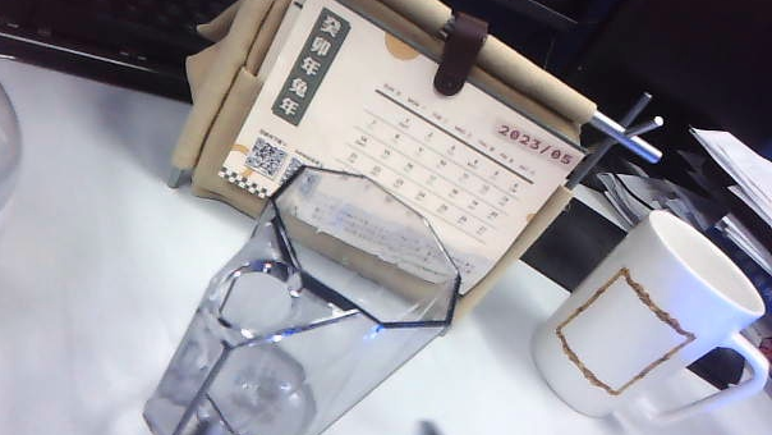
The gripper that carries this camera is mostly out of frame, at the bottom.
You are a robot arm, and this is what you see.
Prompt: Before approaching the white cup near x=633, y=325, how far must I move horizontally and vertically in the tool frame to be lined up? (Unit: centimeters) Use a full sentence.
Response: To line the gripper up with the white cup near x=633, y=325 in its own frame, it should move 16.2 cm right and 15.7 cm down.

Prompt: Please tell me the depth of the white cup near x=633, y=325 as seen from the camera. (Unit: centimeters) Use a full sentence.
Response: The white cup near x=633, y=325 has a depth from the camera of 34.8 cm.

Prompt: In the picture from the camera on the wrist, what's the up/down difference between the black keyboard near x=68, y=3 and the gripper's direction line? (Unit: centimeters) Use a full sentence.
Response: In the wrist view, the vertical jog that puts the tool tip in line with the black keyboard near x=68, y=3 is 0.9 cm up.

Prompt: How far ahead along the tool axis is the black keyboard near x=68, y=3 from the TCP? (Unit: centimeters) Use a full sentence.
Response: For the fingertips to be even with the black keyboard near x=68, y=3, the arm must advance 30.9 cm.

